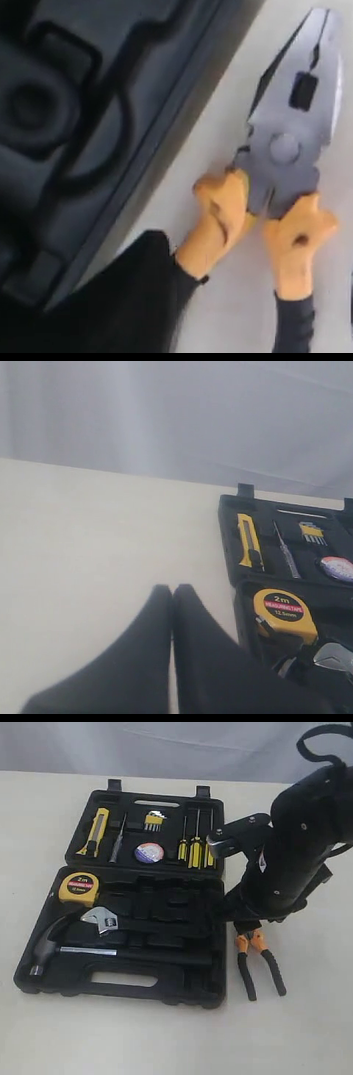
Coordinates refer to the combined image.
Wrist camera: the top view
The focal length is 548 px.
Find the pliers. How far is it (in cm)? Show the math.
Pixel: (293, 130)
Opposite edges: (196, 196), (337, 228)
Apparent size = √((337 − 196)² + (228 − 196)²) = 145 px
Physical size ≈ 4.4 cm
Distance = focal length × physical size / apparent size = 548 × 4.4 / 145 = 16.6 cm
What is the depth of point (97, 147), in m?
0.15
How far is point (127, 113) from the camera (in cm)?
14.8
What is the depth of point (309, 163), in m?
0.16
